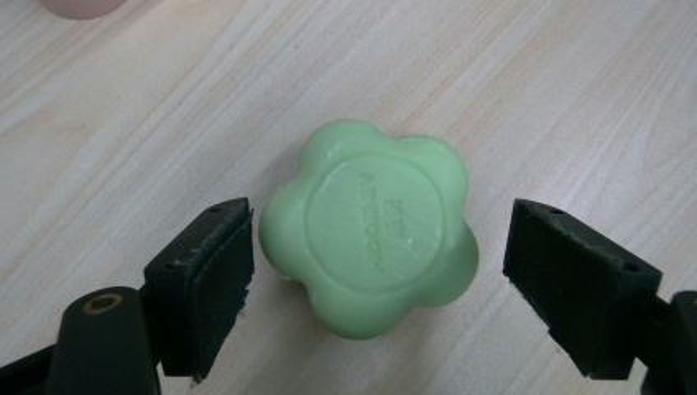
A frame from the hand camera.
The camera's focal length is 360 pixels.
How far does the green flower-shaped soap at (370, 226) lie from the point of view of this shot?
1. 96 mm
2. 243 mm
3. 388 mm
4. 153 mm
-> 1
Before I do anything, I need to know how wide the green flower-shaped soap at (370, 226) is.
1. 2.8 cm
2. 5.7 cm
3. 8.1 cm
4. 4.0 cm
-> 2
